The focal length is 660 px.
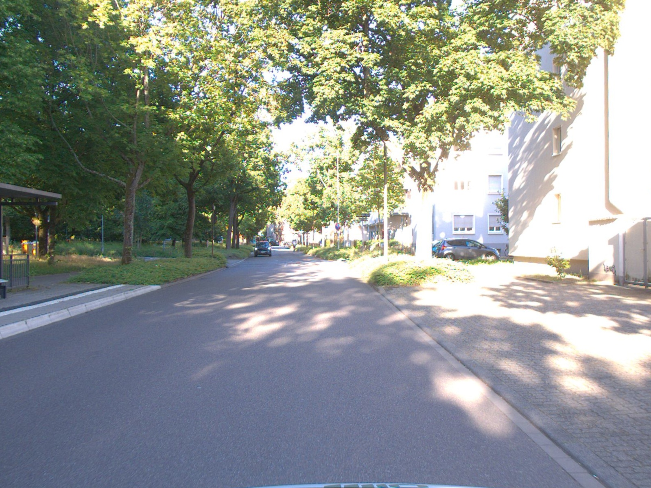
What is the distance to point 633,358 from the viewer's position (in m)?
7.77

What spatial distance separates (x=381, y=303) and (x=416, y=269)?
503 centimetres

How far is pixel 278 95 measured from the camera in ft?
88.9

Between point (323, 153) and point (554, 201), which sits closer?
point (554, 201)

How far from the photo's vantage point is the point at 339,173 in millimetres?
67960

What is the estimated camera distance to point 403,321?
12227 mm

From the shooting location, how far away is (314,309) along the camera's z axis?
14133 mm

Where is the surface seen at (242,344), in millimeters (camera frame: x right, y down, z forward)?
(-1191, 1368, 9463)

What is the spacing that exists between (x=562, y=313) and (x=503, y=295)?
397 cm

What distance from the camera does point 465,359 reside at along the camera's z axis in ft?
27.8

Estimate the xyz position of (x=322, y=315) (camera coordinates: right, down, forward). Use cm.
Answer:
(-7, 134, 1291)

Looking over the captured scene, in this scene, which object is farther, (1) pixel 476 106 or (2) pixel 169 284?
(2) pixel 169 284

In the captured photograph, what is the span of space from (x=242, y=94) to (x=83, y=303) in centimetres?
1988

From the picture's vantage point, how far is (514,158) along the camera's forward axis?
33.0 meters

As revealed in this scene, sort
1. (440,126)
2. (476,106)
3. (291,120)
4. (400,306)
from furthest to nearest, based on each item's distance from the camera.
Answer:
(291,120) > (440,126) > (476,106) > (400,306)

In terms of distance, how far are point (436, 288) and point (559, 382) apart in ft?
38.0

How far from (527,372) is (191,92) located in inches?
856

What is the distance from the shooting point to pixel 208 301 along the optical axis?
15744mm

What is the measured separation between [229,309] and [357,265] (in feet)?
60.6

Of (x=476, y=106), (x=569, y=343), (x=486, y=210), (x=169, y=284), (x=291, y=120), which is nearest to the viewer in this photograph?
(x=569, y=343)

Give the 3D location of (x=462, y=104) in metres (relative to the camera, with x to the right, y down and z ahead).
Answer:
(3.90, -3.77, 18.55)

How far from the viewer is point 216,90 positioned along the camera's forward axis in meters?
29.9

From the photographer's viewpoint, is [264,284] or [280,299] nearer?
[280,299]
